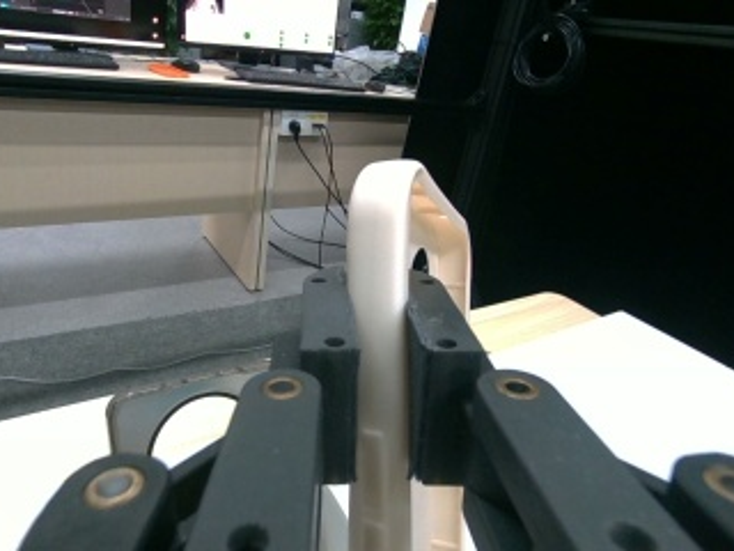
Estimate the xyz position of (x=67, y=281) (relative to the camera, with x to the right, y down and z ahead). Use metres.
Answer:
(-1.087, 0.021, 1.720)

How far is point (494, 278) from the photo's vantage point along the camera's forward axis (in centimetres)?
154.1

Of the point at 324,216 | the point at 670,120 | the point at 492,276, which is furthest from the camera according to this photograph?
the point at 324,216

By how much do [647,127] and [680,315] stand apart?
424mm

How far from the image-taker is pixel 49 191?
133.1cm

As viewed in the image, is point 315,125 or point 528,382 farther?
point 315,125

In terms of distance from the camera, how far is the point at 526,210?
1.42 m

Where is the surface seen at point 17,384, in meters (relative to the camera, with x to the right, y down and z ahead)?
(-0.934, 0.292, 1.250)

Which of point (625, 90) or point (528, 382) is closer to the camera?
point (528, 382)

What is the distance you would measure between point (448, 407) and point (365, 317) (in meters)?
0.02

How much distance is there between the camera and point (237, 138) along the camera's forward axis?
1.54 metres

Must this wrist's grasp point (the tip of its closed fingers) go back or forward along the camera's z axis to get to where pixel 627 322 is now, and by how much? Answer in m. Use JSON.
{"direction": "forward", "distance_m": 0.526}

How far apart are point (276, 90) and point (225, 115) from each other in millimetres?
390

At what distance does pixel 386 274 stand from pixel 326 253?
83.84 inches

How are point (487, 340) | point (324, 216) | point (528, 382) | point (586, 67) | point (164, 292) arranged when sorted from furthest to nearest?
point (324, 216), point (164, 292), point (586, 67), point (487, 340), point (528, 382)

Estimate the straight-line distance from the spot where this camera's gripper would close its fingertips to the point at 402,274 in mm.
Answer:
21

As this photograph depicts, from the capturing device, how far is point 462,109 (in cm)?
139.9

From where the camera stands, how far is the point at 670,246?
1.15 meters

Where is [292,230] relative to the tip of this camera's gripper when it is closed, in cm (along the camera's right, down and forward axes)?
(-34.8, -21.3, 216.8)

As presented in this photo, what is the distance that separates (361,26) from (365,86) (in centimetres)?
124.8

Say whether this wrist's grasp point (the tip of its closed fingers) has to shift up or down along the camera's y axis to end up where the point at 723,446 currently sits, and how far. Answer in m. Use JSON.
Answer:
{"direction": "down", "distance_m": 0.143}

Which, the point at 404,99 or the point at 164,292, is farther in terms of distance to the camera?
the point at 164,292

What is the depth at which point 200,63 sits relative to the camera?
1.64 meters

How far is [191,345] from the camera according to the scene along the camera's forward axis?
1.52m

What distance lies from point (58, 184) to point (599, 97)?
4.713ft

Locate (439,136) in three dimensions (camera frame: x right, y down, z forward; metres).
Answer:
(0.205, -0.399, 1.454)

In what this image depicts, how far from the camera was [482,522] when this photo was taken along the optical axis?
7.2 cm
